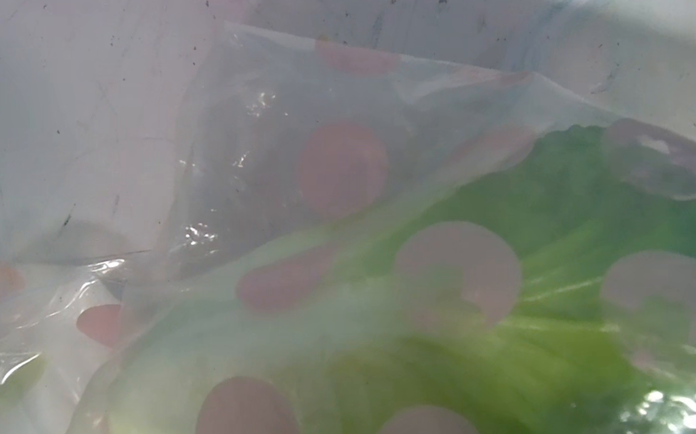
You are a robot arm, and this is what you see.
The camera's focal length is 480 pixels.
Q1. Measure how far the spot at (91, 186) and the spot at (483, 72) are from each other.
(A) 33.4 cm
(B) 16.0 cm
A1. (B)

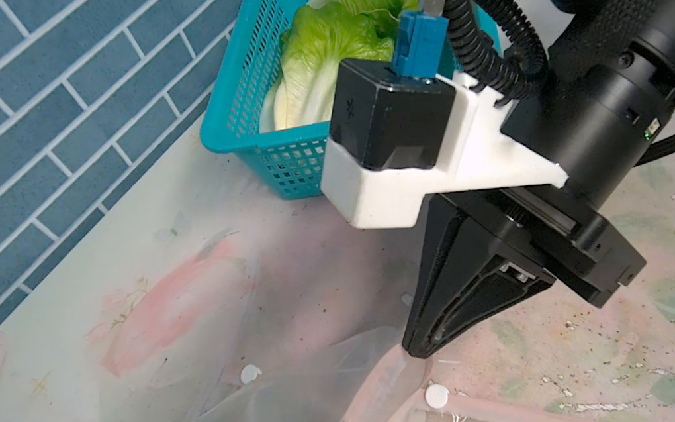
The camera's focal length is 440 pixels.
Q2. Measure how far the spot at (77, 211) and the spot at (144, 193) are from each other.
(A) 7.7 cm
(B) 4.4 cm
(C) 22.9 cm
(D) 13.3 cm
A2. (A)

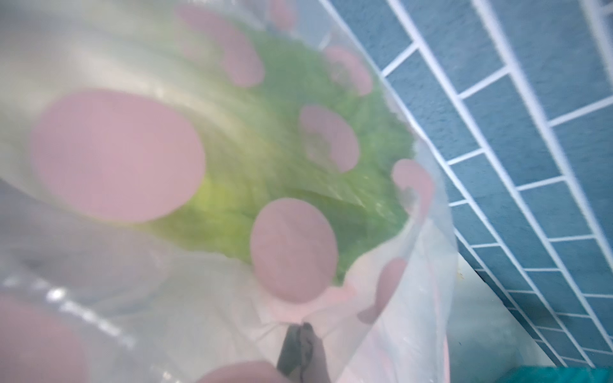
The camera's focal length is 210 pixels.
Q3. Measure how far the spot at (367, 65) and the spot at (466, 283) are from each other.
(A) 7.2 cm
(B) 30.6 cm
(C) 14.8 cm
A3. (B)

